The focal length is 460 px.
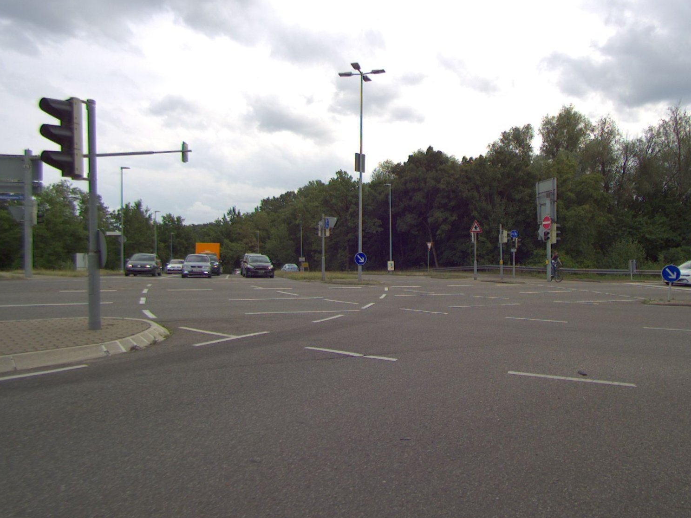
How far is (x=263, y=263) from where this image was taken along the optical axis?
96.2ft

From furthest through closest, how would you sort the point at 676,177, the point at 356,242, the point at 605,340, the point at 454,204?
the point at 356,242 > the point at 676,177 > the point at 454,204 > the point at 605,340

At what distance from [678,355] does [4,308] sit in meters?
12.7

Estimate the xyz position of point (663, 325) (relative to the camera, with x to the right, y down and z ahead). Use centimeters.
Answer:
(698, 140, 952)

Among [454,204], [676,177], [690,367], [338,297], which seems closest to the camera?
[690,367]

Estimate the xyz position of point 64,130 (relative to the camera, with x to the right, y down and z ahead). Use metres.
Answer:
(-4.11, -1.82, 7.08)

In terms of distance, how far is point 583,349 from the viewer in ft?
22.3

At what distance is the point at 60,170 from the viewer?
724cm

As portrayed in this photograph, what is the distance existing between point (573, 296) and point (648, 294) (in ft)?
15.0

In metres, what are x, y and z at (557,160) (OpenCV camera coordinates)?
(22.41, -9.97, 46.51)

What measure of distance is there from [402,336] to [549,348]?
232cm

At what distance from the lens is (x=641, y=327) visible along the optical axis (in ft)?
29.8

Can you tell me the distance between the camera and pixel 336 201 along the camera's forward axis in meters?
49.8

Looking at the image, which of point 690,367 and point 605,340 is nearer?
point 690,367

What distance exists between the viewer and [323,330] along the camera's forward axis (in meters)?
8.11

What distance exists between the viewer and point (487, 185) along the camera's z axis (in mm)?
43404

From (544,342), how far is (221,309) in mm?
7068

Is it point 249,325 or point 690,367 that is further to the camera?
point 249,325

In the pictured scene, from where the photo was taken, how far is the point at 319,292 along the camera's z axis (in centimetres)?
1570

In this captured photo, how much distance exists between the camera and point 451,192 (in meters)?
43.6

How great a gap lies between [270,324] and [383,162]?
69.2 meters

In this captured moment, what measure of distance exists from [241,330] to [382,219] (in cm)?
4721

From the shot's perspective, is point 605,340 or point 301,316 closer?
point 605,340
